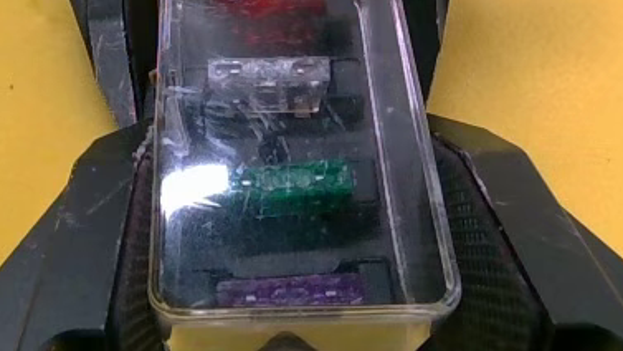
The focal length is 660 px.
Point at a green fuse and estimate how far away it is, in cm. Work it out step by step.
Location: (318, 186)
Edges: (229, 193), (355, 184)
Span in pixels = sqrt((355 - 229)^2 + (193 - 184)^2) = 126 px
Actual span ≈ 1.7 cm
Distance from the camera = focal length * actual span / span in pixels = 660 * 1.7 / 126 = 8.9 cm
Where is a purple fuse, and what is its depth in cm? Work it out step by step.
Location: (318, 288)
Edges: (217, 291), (362, 289)
Span in pixels = sqrt((362 - 217)^2 + (291 - 289)^2) = 145 px
Actual span ≈ 1.8 cm
Distance from the camera = focal length * actual span / span in pixels = 660 * 1.8 / 145 = 8.2 cm
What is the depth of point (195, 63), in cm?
10.3
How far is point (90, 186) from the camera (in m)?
0.08
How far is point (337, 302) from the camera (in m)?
0.08
